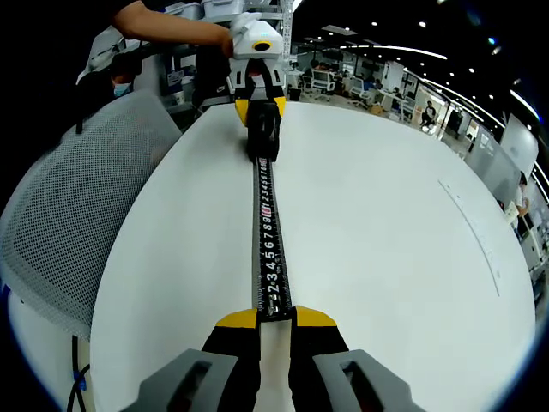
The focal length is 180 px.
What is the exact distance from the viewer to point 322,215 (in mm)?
193

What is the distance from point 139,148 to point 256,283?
315 millimetres

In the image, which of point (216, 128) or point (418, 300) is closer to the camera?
point (418, 300)

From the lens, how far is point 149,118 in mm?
258

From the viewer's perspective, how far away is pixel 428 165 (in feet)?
1.05

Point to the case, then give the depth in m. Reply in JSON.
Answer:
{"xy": [262, 129], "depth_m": 0.230}

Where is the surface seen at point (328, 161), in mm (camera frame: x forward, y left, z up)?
(268, -78, 89)

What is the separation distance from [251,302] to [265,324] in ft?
0.07

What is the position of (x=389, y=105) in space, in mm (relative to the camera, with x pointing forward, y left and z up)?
(3396, -2886, 2956)

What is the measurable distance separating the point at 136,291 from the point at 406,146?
23.62 inches

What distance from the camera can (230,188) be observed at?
217 mm

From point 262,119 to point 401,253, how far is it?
0.24 meters

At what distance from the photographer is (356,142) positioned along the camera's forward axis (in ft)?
1.10

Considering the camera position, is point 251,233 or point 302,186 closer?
point 251,233

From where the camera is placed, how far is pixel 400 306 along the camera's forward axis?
0.414ft

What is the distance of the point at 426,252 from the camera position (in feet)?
0.54

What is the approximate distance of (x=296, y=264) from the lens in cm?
15.5

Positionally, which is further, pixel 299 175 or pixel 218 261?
pixel 299 175
